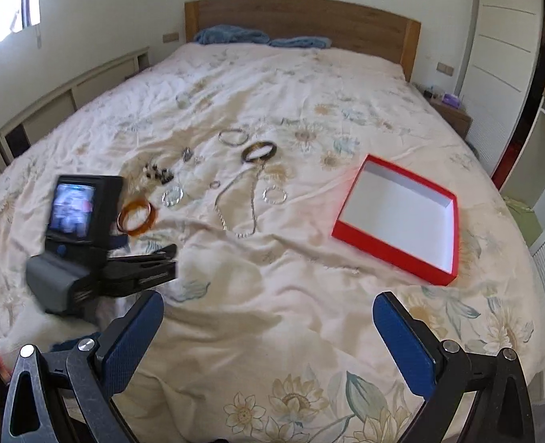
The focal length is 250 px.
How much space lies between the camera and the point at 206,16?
1.431m

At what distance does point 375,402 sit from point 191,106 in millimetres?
821

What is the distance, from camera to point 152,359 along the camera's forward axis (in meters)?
0.219

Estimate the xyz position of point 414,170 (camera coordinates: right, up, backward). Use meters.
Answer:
(0.320, 0.114, -0.480)

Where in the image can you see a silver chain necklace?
[241,204]

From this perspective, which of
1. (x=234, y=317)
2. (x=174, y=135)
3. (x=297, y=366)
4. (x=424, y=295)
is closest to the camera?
(x=297, y=366)

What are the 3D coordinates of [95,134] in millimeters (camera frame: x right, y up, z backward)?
(-544, 267, -580)

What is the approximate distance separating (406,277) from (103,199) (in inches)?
14.61

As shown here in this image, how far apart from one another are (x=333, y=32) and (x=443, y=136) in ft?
4.455

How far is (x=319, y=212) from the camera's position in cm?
39.6

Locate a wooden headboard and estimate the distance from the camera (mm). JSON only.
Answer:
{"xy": [303, 24], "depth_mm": 1405}

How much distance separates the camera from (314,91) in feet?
2.668

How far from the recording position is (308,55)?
1.203 meters

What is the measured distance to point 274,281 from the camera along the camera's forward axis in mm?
309

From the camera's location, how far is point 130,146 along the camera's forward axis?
1.661ft

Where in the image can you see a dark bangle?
(259, 151)

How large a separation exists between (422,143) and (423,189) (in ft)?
0.809

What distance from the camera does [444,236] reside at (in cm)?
37.2

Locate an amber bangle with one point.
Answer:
(137, 217)

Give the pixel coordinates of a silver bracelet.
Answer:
(171, 197)

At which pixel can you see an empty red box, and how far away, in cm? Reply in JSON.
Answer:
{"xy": [399, 217], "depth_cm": 39.5}

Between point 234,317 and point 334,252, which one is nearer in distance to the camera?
point 234,317

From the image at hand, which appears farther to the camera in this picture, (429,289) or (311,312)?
(429,289)
